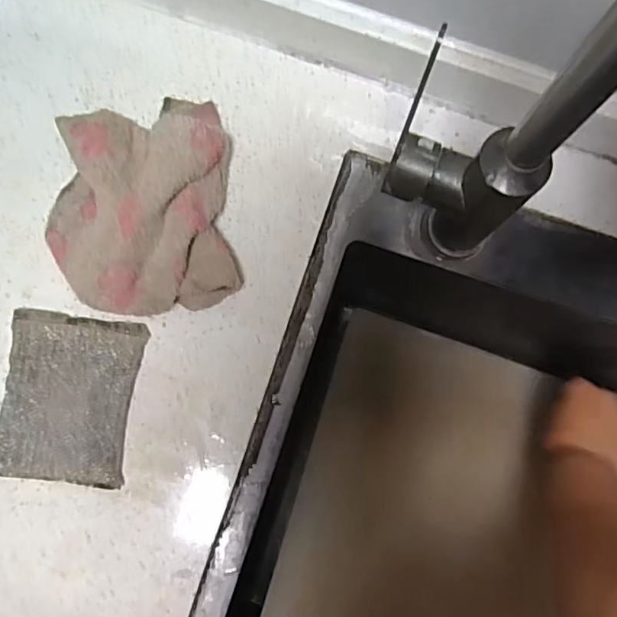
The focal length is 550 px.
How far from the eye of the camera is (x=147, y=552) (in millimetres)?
377

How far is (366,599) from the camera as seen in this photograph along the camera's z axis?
0.420 meters

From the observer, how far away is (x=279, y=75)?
440 mm

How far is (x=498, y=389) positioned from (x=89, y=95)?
472 millimetres

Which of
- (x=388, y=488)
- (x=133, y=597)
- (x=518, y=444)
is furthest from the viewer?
(x=518, y=444)

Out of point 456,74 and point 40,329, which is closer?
point 40,329

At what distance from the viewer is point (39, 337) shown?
38.5 cm

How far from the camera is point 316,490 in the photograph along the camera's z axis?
0.470 meters

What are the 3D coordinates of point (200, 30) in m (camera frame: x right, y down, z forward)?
(-0.086, -0.222, 0.444)

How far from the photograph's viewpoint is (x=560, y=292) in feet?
1.361

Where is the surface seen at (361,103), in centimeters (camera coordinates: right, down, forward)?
(4.3, -16.5, 44.1)

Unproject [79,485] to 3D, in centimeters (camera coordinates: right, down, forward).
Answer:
(-16.0, 12.4, 38.4)

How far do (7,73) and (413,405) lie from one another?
0.451m

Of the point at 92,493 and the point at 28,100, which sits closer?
the point at 92,493

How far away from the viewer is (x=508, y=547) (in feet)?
1.490

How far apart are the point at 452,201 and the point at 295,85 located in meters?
0.179

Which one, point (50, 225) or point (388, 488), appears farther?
point (388, 488)

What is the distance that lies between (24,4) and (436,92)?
33.5cm

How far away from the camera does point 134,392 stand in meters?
0.391

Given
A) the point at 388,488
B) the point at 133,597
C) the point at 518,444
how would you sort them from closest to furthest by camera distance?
the point at 133,597 < the point at 388,488 < the point at 518,444

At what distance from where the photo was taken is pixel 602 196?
435 millimetres

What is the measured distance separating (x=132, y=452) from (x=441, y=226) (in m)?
0.278

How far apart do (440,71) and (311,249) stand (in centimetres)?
17.4
